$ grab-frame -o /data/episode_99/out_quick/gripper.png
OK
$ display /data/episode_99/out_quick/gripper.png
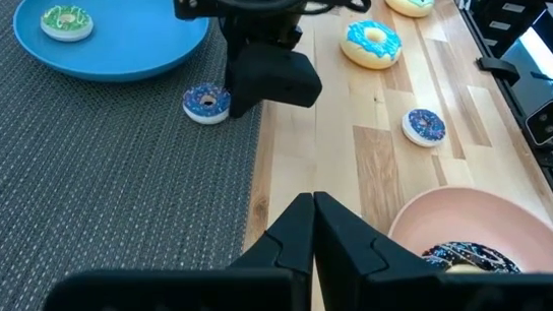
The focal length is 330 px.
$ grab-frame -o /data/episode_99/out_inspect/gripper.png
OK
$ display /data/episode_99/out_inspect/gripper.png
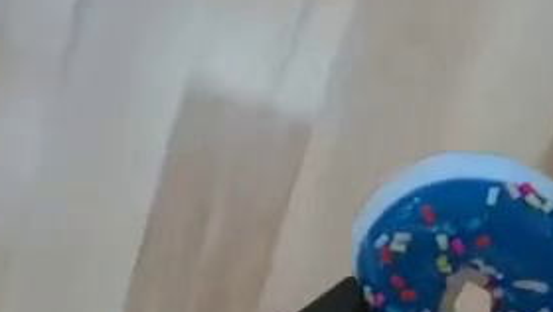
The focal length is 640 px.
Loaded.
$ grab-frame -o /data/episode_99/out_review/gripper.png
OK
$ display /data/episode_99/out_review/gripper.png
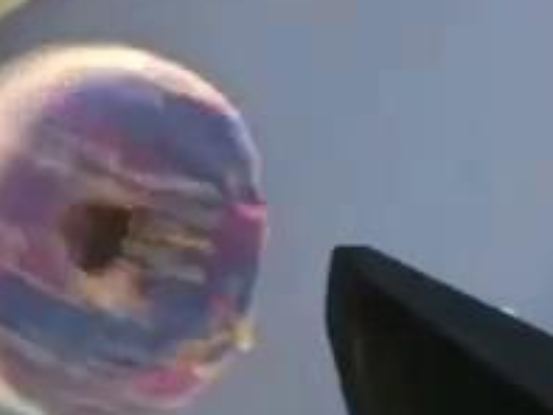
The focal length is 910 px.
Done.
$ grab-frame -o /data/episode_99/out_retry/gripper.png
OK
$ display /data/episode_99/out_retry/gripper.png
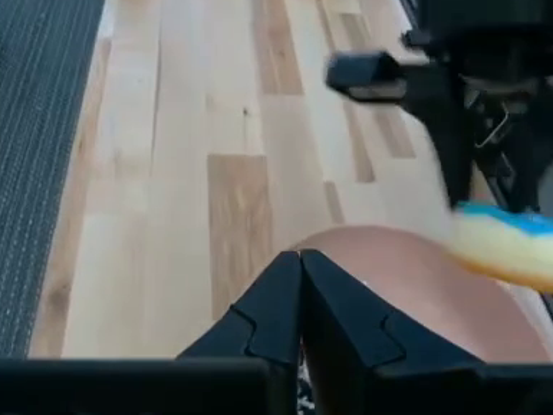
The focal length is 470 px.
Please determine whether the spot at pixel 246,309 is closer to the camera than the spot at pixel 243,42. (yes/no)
yes

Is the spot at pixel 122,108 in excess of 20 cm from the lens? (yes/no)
yes

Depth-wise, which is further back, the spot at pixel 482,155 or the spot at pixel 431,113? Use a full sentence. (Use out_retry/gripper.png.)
Of the pair the spot at pixel 482,155 and the spot at pixel 431,113, the one farther out is the spot at pixel 482,155.

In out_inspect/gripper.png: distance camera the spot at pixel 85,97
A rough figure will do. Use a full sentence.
Along the camera's viewing axis, the spot at pixel 85,97 is 23 cm out.

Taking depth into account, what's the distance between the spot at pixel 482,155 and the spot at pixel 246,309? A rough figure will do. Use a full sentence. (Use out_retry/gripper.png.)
The real-world distance between the spot at pixel 482,155 and the spot at pixel 246,309 is approximately 39 cm.

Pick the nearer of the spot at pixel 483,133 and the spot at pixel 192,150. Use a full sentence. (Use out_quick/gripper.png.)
The nearer to the camera, of the spot at pixel 483,133 and the spot at pixel 192,150, is the spot at pixel 192,150.

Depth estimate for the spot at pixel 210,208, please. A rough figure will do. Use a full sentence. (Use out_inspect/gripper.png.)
The spot at pixel 210,208 appears at a camera distance of 22 cm.

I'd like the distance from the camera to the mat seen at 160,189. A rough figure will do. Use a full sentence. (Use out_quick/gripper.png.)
The mat seen at 160,189 is at a depth of 29 cm.

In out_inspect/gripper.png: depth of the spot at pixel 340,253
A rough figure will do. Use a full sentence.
From where the picture was taken, the spot at pixel 340,253 is about 21 cm away.

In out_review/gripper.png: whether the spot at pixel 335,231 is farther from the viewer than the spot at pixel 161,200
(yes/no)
yes

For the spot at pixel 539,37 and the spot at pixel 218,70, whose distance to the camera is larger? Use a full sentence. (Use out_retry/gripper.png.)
Between the spot at pixel 218,70 and the spot at pixel 539,37, the one that lies farther from the camera is the spot at pixel 218,70.

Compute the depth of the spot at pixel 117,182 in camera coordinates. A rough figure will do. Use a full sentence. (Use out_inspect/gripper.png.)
The camera depth at the spot at pixel 117,182 is 23 cm.

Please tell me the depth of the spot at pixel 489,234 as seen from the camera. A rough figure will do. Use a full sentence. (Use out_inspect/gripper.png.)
Relative to the camera, the spot at pixel 489,234 sits at a depth of 9 cm.

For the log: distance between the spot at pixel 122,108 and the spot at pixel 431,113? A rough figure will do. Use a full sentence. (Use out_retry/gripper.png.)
Taking depth into account, the spot at pixel 122,108 and the spot at pixel 431,113 are 25 cm apart.

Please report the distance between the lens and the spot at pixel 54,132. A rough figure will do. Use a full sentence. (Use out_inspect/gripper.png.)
The spot at pixel 54,132 appears at a camera distance of 24 cm.

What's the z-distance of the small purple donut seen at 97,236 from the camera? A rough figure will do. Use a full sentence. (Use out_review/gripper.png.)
The distance between the lens and the small purple donut seen at 97,236 is 12 cm.

